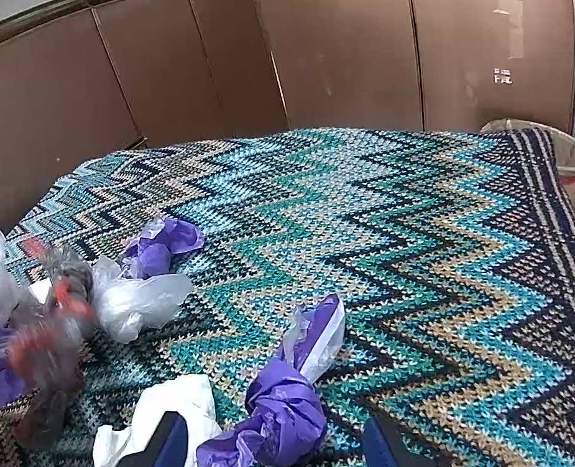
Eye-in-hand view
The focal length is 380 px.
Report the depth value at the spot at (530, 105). about 34.4 inches
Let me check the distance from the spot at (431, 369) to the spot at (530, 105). about 41.0 inches
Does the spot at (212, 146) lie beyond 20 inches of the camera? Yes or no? no
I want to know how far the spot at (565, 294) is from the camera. about 6.5 inches
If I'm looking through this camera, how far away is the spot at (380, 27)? about 37.1 inches
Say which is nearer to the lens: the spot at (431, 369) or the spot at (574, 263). the spot at (431, 369)
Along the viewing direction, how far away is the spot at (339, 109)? about 45.8 inches
